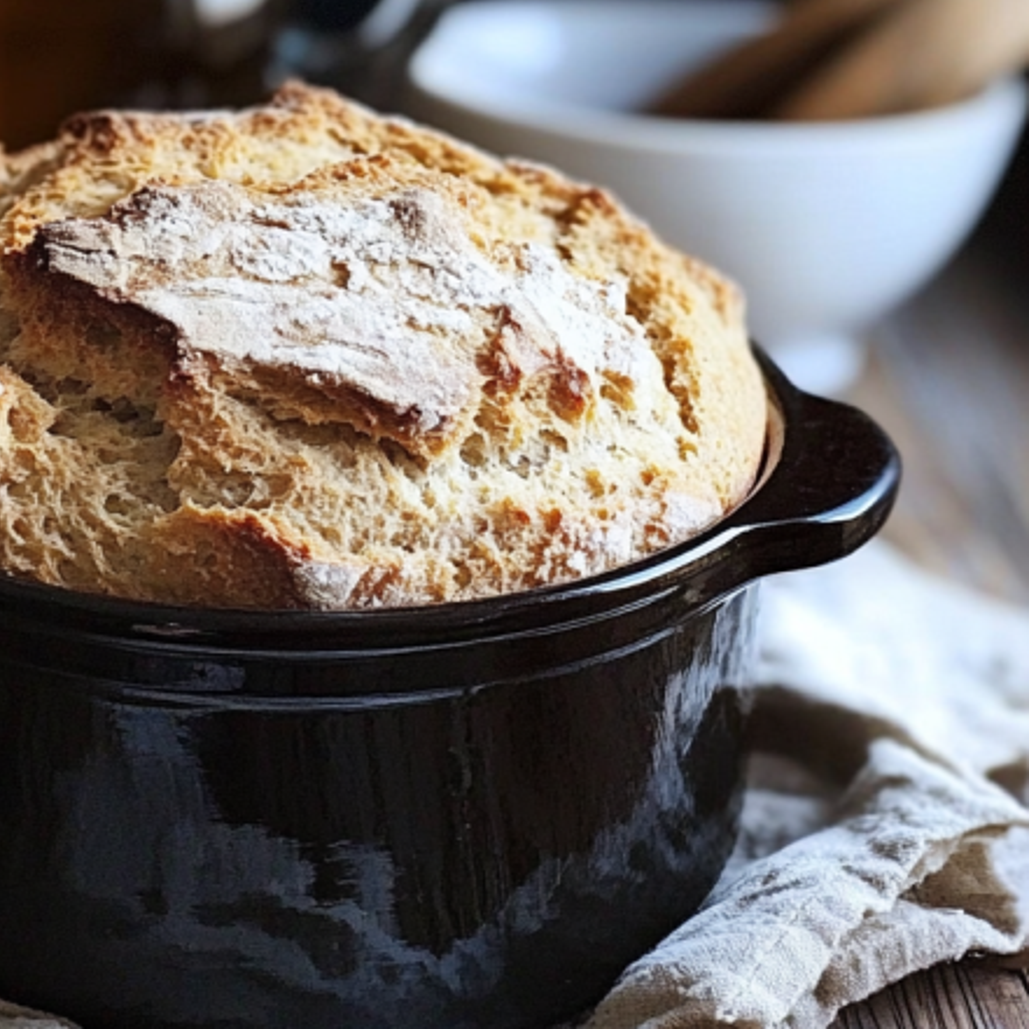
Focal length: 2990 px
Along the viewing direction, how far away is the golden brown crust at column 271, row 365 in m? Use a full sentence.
The golden brown crust at column 271, row 365 sits 0.543 metres from the camera.
